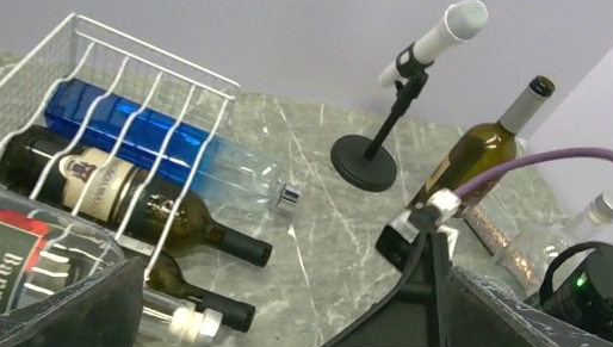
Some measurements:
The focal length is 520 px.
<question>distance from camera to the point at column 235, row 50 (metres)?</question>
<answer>Around 0.809 metres.</answer>
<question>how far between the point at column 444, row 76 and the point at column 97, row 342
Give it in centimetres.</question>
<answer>Roughly 91.3 centimetres.</answer>
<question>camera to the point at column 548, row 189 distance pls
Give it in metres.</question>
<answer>Roughly 1.029 metres from the viewpoint.</answer>
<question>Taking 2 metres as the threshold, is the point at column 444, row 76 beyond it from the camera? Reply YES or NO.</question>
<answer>NO</answer>
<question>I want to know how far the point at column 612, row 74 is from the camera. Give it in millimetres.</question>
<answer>Roughly 983 millimetres from the viewpoint.</answer>
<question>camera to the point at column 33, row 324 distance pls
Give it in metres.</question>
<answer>The camera is 0.088 metres from the point at column 33, row 324.</answer>
